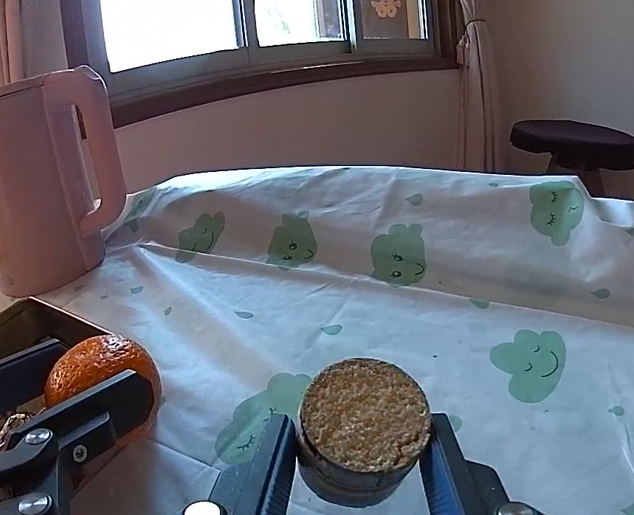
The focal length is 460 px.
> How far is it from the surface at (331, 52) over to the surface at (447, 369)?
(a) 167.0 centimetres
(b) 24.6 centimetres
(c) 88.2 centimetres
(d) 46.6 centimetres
a
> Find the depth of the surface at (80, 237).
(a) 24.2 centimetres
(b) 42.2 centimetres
b
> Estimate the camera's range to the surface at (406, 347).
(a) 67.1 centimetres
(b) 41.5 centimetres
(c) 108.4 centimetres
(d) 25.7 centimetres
d
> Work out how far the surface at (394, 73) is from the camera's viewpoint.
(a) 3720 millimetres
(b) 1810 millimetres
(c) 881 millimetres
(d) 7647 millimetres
b
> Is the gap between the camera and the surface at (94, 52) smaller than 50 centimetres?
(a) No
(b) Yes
a
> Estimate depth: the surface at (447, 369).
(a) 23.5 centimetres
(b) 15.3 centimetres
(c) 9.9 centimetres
a
